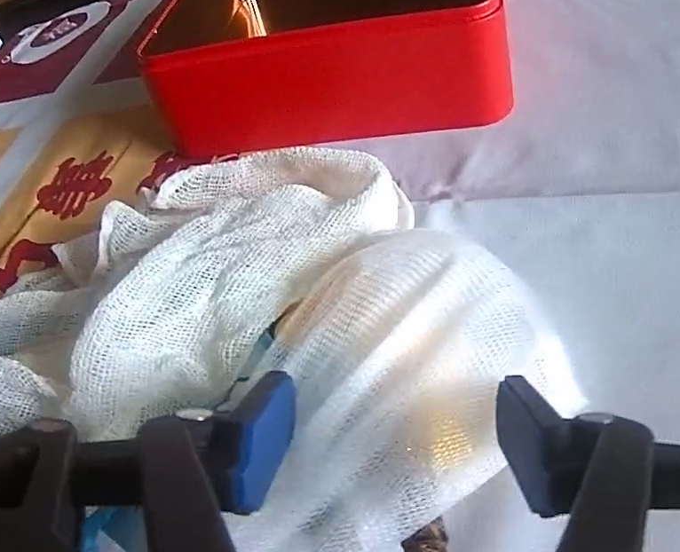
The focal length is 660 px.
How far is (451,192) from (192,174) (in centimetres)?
10.8

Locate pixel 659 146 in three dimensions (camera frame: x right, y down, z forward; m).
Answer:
(0.140, -0.056, 0.264)

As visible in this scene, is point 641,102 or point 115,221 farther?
point 641,102

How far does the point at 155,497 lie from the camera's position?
74mm

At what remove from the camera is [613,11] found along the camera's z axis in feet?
1.136

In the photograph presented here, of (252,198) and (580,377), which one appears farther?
(252,198)

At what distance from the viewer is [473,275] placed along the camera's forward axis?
18.1cm

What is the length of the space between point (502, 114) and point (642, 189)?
80 millimetres

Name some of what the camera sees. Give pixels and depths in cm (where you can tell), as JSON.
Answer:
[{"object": "finer white gauze cloth", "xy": [440, 340], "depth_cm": 16.8}, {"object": "crumpled white mesh cloth", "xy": [183, 304]}]

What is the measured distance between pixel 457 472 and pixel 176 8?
0.302 metres

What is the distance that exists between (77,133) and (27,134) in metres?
0.055

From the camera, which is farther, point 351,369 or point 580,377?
point 580,377

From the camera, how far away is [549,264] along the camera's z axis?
0.763ft

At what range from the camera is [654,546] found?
0.524 feet

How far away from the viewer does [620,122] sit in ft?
0.922

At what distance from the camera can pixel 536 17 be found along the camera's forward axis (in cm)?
35.9

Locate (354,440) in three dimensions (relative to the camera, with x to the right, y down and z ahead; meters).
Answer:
(0.003, 0.038, 0.151)

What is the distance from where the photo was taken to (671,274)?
216 millimetres
